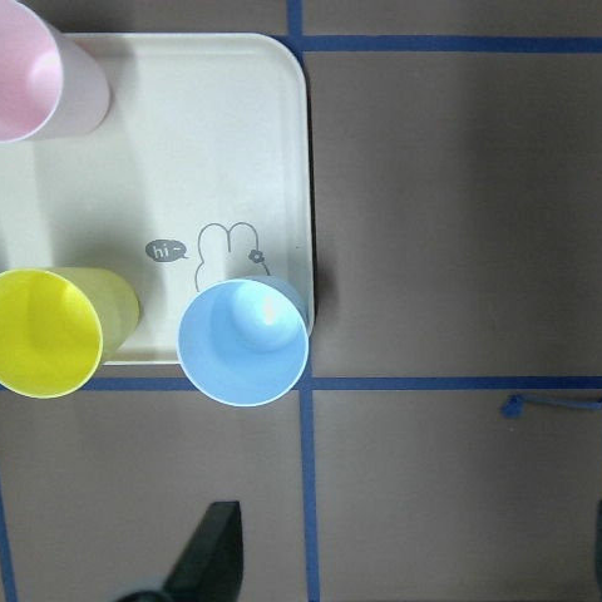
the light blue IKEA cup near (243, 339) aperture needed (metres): 0.079
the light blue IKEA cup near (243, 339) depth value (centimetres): 39.5
